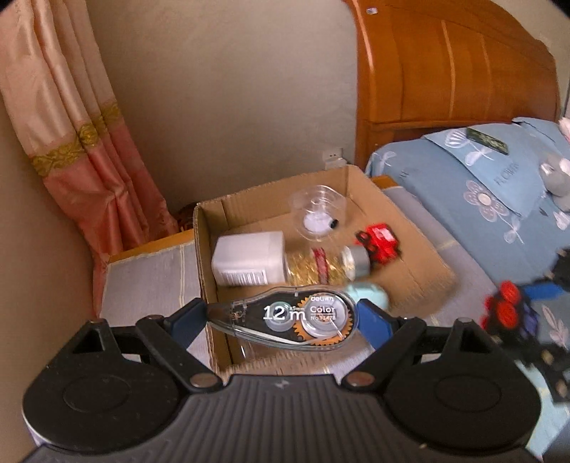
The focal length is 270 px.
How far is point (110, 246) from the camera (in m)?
0.55
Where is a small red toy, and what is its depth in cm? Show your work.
Position in the image: (378, 240)
Opposite edges: (367, 226), (390, 261)
Size in pixels = √((390 - 367)² + (261 - 226)²) = 42 px
Actual size ≈ 5.3 cm
Distance = focal length × actual size / size in pixels = 270 × 5.3 / 42 = 34.1 cm
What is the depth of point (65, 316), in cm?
42.6
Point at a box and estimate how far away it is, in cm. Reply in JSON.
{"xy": [418, 282], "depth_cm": 29.9}
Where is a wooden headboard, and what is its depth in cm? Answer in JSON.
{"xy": [438, 64], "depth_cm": 63.9}
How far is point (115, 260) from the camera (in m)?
0.41
